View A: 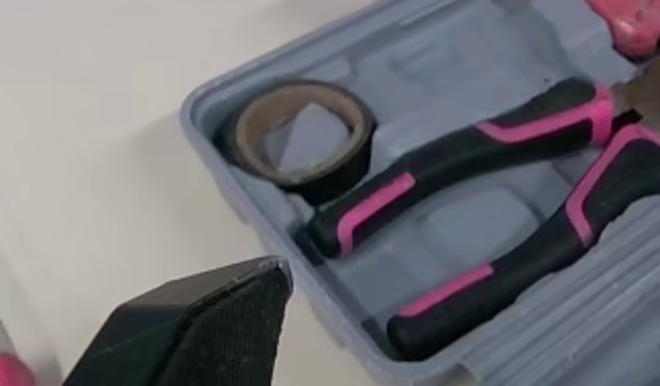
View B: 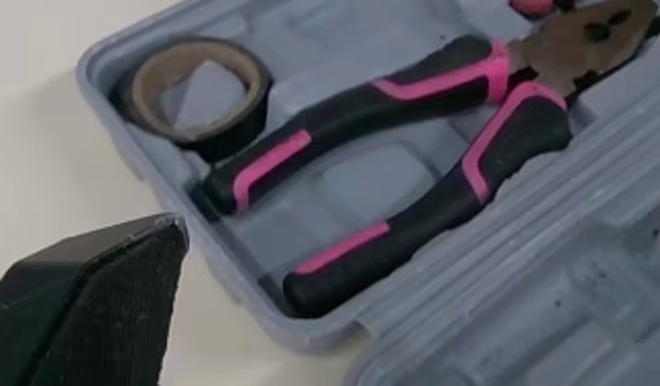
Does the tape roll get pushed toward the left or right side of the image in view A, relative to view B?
right

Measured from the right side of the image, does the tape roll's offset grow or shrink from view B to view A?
shrink

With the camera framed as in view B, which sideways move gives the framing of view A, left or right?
left

